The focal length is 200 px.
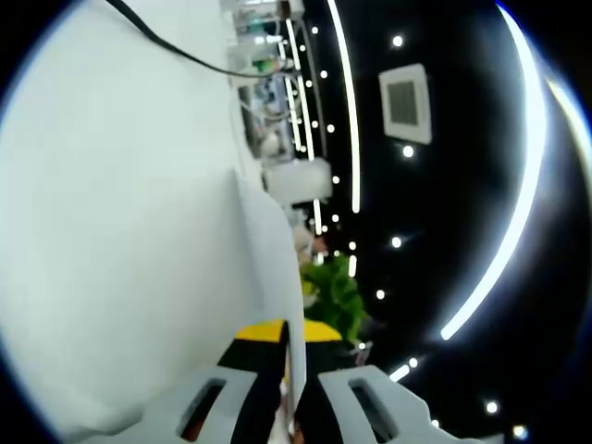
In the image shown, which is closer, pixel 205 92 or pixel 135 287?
pixel 135 287

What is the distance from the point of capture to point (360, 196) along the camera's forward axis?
410.4cm

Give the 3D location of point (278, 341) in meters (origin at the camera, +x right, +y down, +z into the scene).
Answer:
(-0.007, 0.054, 0.084)

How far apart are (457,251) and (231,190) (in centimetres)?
276.5

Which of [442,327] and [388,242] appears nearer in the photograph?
[442,327]

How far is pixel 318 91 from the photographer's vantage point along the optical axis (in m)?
4.209

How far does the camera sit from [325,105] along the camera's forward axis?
4445 mm

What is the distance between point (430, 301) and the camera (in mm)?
2475

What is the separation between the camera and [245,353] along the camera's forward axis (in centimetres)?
7.2

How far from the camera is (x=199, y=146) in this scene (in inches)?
5.33

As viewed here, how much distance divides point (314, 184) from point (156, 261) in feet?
18.173

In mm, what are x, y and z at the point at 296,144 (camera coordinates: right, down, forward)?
(66, -2480, 5444)

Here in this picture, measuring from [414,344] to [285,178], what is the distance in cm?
499.8

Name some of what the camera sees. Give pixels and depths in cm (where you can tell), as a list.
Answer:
- white paper sheet (270, 250)
- white table (120, 231)
- black cable (175, 48)
- green plant (335, 294): 53.8 cm

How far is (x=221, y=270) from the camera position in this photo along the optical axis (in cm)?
14.5

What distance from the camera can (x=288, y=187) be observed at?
5.266 meters

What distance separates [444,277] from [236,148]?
3.024m

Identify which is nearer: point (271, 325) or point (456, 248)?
point (271, 325)
